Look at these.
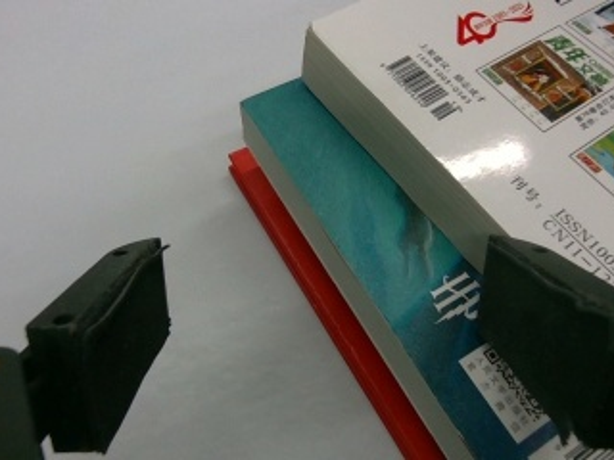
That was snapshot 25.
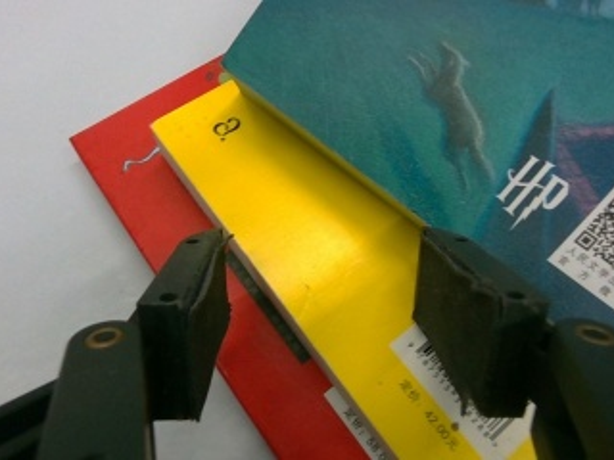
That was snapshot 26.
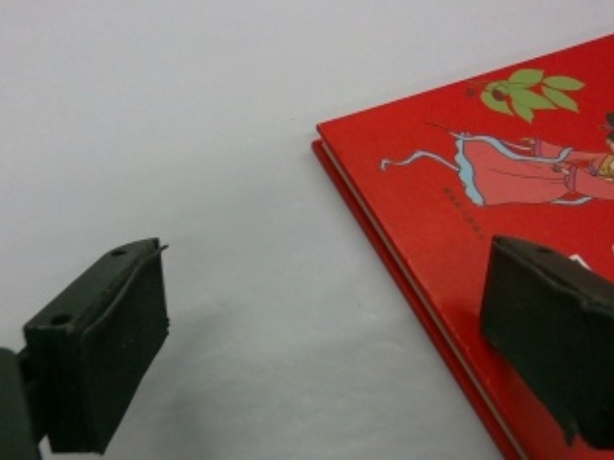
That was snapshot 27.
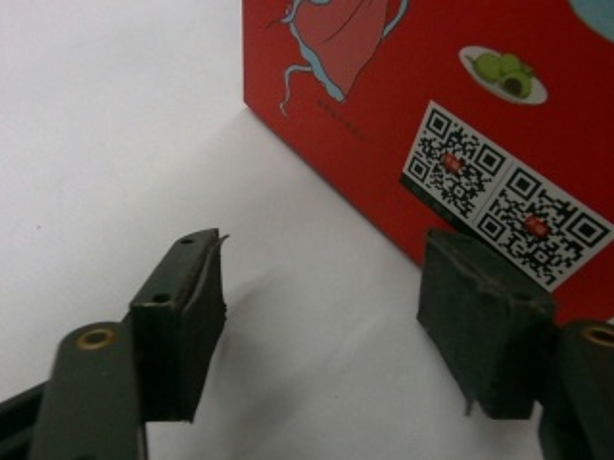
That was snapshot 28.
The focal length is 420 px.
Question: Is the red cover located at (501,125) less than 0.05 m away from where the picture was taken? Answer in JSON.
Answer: {"answer": false}

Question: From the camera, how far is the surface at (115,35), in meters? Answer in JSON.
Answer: {"answer_m": 0.182}

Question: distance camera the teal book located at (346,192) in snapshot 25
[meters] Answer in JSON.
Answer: {"answer_m": 0.119}

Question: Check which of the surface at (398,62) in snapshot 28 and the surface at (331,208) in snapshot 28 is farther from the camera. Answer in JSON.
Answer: {"answer": "surface at (331,208) in snapshot 28"}

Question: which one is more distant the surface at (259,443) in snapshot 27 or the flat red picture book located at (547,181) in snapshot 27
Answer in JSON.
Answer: {"answer": "flat red picture book located at (547,181) in snapshot 27"}

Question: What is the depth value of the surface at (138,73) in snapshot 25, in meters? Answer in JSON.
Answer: {"answer_m": 0.201}

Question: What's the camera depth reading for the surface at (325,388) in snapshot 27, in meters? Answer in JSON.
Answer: {"answer_m": 0.105}

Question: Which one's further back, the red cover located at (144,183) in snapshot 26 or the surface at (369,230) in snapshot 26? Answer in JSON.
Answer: {"answer": "red cover located at (144,183) in snapshot 26"}

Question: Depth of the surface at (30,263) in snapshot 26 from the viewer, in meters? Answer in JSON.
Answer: {"answer_m": 0.140}

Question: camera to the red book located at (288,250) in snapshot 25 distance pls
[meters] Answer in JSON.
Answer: {"answer_m": 0.149}

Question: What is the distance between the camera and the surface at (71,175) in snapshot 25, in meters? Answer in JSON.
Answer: {"answer_m": 0.173}

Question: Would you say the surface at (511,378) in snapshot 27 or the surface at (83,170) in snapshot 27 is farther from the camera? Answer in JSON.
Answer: {"answer": "surface at (83,170) in snapshot 27"}

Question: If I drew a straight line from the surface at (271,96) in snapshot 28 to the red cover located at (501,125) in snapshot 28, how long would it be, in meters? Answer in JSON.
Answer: {"answer_m": 0.080}

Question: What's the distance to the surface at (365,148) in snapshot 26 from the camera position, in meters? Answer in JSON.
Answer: {"answer_m": 0.100}

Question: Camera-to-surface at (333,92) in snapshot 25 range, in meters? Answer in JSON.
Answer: {"answer_m": 0.128}

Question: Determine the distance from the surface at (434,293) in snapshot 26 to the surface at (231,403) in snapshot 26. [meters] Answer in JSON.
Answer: {"answer_m": 0.073}

